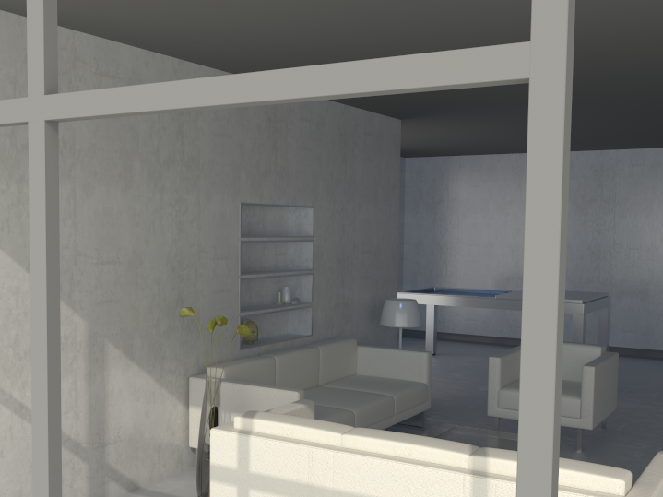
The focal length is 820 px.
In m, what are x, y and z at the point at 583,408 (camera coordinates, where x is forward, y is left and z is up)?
(5.62, -1.73, -1.10)

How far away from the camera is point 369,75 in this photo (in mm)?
1263

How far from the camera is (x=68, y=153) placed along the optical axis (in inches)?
164

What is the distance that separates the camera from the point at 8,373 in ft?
12.6

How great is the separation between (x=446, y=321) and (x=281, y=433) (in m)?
7.78

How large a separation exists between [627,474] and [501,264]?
7.95 meters

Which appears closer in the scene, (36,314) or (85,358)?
(36,314)

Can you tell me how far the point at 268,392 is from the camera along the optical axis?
466 centimetres

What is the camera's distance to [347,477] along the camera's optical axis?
333cm

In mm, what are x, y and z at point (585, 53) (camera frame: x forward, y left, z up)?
(4664, -1413, 1083)

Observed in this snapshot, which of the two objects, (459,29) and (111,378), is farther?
(111,378)

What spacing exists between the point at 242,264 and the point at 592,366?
2522 millimetres

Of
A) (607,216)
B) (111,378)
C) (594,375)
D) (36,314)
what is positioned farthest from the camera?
(607,216)

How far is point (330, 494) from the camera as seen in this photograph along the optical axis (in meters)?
3.37

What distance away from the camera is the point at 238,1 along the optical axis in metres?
3.64

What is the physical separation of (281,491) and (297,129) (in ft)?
10.4

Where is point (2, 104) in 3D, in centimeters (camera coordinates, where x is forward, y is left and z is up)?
(169, 68, 30)

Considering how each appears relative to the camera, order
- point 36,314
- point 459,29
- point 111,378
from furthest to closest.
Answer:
point 111,378 > point 459,29 > point 36,314

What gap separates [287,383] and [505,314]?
5809mm

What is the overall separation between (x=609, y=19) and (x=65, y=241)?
113 inches

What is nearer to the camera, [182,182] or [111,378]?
[111,378]

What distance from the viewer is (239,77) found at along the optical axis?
1.39 metres

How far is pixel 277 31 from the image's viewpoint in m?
4.19
